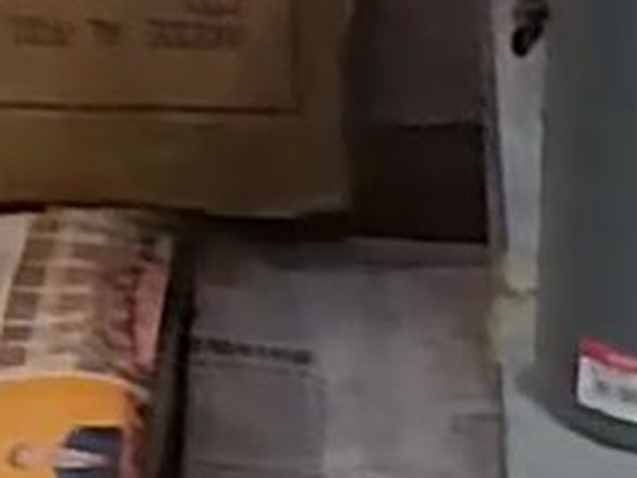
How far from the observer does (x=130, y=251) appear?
4.194 feet

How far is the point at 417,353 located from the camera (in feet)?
4.197

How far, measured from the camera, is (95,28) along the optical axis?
4.114 feet

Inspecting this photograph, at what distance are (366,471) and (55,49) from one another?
0.348 m

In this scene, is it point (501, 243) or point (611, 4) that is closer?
point (611, 4)

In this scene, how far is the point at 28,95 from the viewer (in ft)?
4.204

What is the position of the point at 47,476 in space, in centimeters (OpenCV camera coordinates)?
(-14.9, 13.1, 107.2)

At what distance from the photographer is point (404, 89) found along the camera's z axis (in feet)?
4.731

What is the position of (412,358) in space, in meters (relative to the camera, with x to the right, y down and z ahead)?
(0.062, 0.079, 1.267)

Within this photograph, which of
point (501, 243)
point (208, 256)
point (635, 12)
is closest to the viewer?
point (635, 12)

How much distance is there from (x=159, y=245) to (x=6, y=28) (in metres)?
0.175

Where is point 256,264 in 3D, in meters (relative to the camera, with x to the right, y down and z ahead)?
(-0.044, 0.018, 1.386)

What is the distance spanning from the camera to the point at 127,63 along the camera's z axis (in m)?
1.264

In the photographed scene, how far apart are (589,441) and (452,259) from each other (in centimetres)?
77.2

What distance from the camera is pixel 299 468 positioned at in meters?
1.197

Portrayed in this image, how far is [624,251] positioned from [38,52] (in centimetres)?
74.9

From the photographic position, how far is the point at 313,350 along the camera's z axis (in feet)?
4.213

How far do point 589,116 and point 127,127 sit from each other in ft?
2.392

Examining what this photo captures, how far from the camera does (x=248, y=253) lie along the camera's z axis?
1.406 meters

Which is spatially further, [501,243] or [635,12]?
[501,243]

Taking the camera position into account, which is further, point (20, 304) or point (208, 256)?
point (208, 256)

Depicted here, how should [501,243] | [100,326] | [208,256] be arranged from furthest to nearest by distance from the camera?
[208,256]
[100,326]
[501,243]

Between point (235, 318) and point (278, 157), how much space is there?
0.437 feet
